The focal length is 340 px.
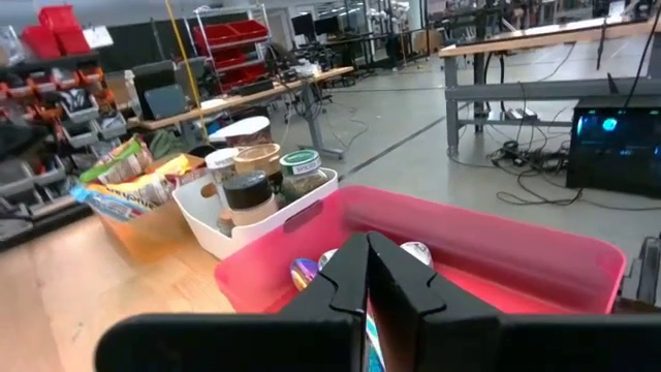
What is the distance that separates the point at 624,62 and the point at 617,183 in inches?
32.64

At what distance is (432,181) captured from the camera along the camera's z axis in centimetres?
244.1

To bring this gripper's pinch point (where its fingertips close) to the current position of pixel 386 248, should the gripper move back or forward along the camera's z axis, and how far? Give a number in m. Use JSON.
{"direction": "back", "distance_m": 0.019}

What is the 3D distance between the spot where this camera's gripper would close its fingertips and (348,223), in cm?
28.4

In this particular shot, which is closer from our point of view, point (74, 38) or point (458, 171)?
point (74, 38)

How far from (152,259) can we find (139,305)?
3.56 inches

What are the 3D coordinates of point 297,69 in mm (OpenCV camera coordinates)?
(-306, -1086, 3034)

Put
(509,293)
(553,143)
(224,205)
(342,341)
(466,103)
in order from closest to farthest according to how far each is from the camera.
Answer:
(342,341) < (509,293) < (224,205) < (553,143) < (466,103)

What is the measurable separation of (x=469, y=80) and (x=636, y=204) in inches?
58.48

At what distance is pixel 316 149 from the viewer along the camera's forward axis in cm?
347.5

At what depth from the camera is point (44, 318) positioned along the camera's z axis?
0.375m

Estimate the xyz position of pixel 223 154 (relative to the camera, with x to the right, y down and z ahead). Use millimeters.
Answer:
(-144, -46, 443)

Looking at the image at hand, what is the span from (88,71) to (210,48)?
11.670 feet

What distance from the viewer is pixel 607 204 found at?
1.790 metres

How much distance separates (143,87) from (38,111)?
1.835 ft

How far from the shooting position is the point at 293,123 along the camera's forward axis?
463.2 cm

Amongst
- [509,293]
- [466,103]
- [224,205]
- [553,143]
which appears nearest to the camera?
[509,293]

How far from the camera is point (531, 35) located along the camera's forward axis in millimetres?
2173

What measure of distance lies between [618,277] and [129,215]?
0.502 metres

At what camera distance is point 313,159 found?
0.358 metres

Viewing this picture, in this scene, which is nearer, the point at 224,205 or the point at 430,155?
the point at 224,205

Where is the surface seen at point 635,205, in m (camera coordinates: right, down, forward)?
(1.598, 0.084, 1.736)

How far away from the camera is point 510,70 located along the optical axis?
300.3cm

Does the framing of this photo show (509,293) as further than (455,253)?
No

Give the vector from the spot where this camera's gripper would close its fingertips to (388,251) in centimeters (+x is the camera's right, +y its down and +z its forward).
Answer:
(0.4, -0.2, -2.1)

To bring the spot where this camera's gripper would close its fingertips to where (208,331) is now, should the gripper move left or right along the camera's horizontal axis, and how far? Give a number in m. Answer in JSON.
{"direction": "left", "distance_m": 0.023}

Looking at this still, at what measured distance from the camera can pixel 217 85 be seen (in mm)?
3067
